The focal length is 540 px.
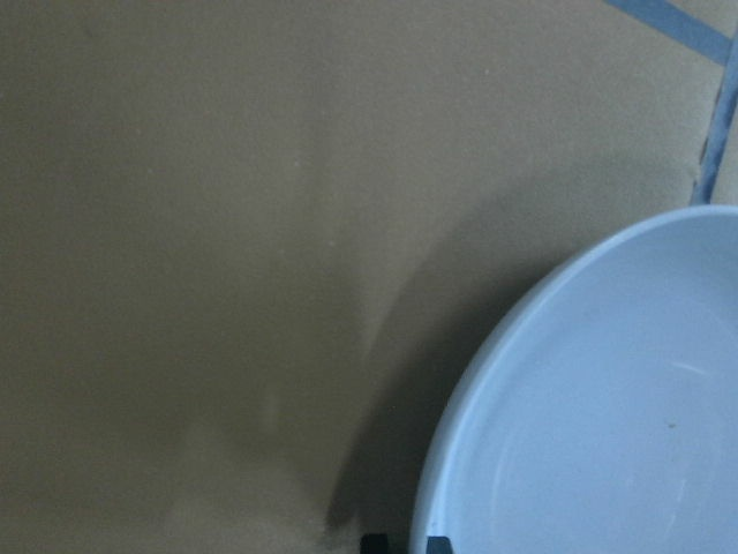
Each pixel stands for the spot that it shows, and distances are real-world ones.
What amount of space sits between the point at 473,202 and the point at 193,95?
8.3 cm

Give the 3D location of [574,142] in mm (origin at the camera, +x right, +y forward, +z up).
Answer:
(66, 172, 44)

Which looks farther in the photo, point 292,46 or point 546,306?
point 546,306

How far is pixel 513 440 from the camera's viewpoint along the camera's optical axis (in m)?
0.175

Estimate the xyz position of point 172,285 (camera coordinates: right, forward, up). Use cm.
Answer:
(-5.0, 13.5, -0.1)

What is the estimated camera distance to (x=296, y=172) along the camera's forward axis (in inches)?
5.59

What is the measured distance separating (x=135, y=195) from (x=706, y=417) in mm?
212

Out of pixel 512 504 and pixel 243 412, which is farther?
pixel 512 504

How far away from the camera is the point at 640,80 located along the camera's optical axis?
177 mm

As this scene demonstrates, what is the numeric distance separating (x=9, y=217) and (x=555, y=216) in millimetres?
150

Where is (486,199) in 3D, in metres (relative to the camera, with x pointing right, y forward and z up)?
(0.035, 0.163, 0.025)

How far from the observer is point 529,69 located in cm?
16.2

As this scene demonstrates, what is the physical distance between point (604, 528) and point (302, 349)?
0.432 ft

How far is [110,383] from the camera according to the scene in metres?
0.133

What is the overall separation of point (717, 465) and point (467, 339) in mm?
126

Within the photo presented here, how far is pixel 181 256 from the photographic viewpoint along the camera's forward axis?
0.135m

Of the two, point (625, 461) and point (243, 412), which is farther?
point (625, 461)

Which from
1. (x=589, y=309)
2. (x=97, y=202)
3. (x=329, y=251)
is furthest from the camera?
(x=589, y=309)

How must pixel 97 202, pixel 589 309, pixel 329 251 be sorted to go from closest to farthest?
pixel 97 202 < pixel 329 251 < pixel 589 309

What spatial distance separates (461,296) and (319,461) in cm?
6.4

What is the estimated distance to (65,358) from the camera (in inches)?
5.06

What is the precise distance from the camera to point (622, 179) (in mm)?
180

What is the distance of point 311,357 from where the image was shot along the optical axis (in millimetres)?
150
